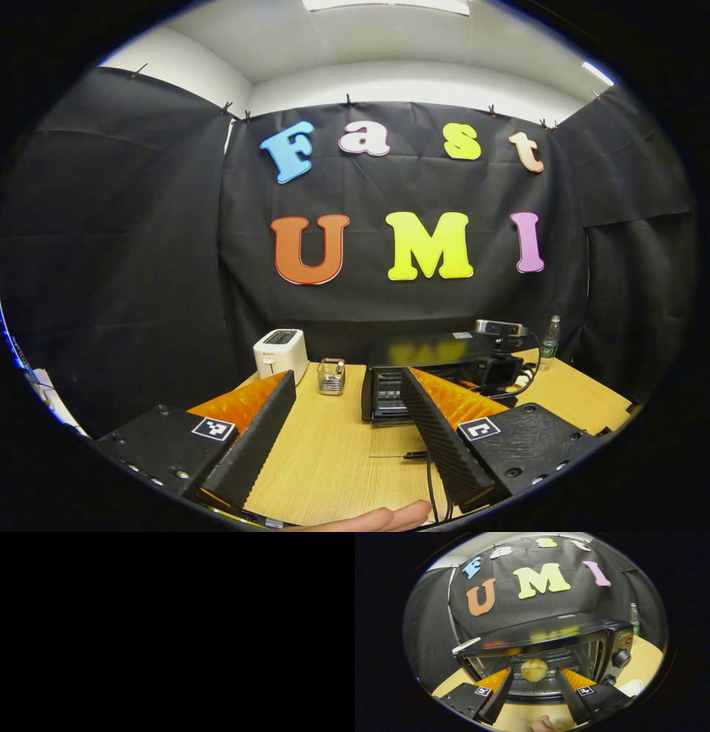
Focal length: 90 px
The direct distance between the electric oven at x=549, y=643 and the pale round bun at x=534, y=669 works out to 5.1 inches.
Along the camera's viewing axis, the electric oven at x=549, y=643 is 4.2 inches out.
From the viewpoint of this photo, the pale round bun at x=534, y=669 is 7.9 inches away.
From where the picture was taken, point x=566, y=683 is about 3.5 inches away.
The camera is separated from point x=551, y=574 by 18.4 inches.
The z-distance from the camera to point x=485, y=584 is 20.5 inches.
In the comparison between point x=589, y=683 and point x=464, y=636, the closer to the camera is point x=589, y=683.
